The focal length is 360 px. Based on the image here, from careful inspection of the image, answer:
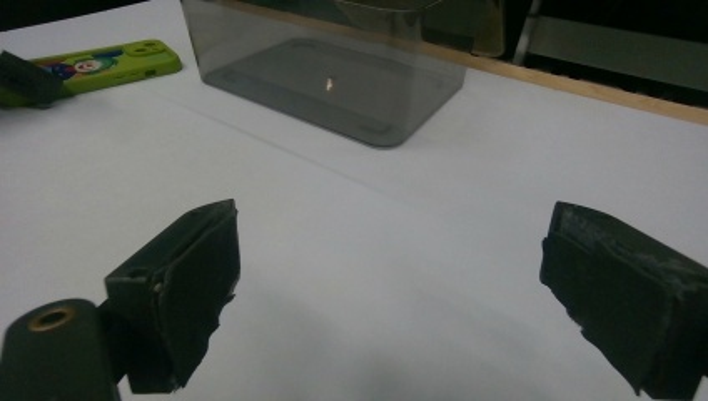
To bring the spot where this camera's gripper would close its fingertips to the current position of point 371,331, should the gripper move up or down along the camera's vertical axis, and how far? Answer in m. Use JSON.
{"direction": "down", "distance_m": 0.055}

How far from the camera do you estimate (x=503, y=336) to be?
170 millimetres

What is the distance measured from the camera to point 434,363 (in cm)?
16.0

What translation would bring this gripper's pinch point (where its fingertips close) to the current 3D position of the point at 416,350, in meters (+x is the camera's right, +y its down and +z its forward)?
(0.020, 0.062, 0.052)

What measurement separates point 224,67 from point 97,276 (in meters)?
0.21

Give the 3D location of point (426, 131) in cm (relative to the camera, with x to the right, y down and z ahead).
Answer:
(6.1, -5.7, 30.1)

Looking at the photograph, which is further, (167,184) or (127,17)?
(127,17)

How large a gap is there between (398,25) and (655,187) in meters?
0.21

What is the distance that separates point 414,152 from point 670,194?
17.9 cm

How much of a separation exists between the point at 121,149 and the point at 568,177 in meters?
0.33

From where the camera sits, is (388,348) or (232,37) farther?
(232,37)

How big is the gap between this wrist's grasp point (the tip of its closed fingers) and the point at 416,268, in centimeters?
9.5

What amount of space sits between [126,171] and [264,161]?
3.74 inches

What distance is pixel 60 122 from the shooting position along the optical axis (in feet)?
0.97

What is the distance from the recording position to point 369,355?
0.16 metres

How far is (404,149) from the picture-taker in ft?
0.92

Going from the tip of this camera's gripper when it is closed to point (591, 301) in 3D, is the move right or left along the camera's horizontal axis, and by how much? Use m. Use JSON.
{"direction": "right", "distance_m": 0.042}

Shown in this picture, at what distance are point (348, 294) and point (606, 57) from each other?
1687 millimetres

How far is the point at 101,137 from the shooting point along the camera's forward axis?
281mm

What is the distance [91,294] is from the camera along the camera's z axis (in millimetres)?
179

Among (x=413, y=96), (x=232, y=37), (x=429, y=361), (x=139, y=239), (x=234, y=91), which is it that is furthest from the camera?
(x=234, y=91)

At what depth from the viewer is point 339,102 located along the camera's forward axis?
0.887ft

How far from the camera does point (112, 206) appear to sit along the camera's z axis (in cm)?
22.5

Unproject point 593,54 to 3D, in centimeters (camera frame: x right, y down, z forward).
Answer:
(94.6, -57.3, 141.8)

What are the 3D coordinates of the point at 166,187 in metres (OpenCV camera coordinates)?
(-0.124, -0.008, 0.240)

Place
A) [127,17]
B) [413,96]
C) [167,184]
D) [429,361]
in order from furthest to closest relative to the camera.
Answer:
[127,17]
[413,96]
[167,184]
[429,361]

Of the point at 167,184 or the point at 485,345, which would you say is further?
the point at 167,184
